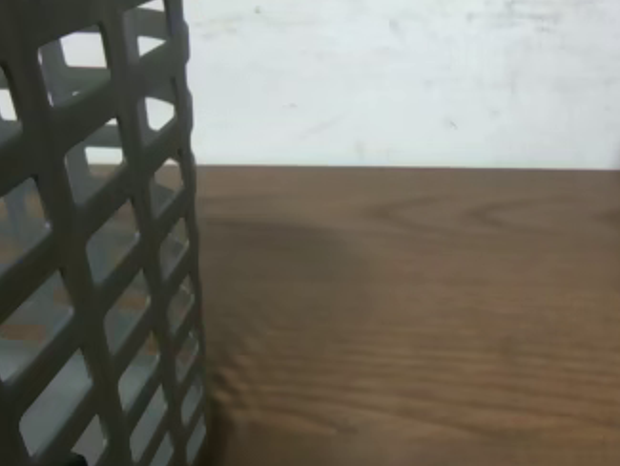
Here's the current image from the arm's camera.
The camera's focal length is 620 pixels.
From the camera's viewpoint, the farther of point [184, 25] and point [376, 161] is point [376, 161].
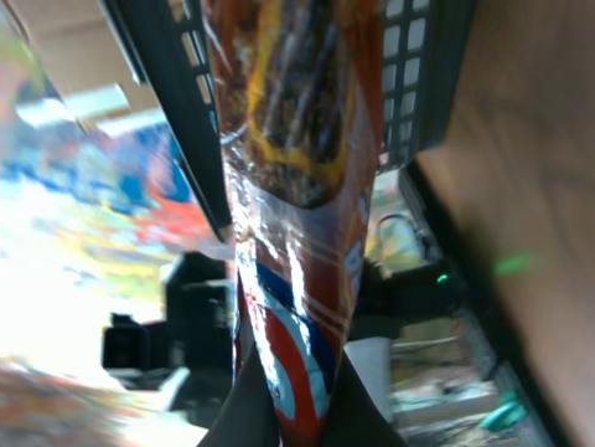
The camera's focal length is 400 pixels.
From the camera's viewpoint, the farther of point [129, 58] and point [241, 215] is point [129, 58].
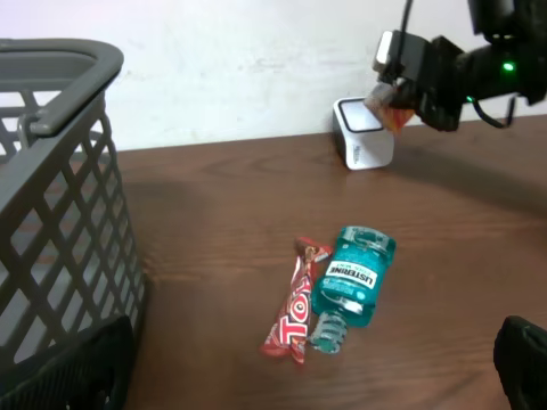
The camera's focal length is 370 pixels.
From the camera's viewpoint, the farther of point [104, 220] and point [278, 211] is point [278, 211].
